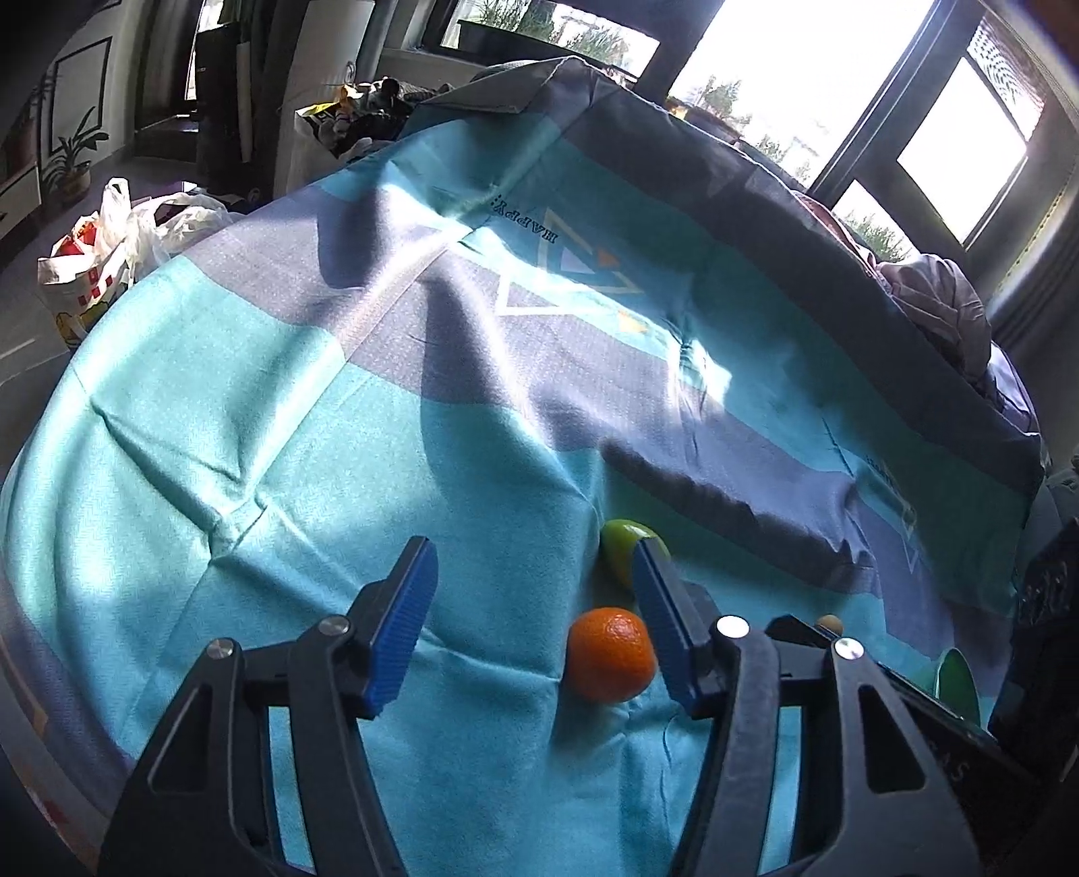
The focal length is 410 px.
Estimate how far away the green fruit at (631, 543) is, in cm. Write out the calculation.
Physical span ~ 3.1 cm
Endpoints: (605, 567), (649, 528)
Span in pixels = sqrt((649 - 605)**2 + (567 - 528)**2) = 59 px
Depth = focal length * physical span / span in pixels = 410 * 3.1 / 59 = 21.5 cm
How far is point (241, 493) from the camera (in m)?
0.156
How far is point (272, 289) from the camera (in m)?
0.229
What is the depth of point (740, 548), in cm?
25.4
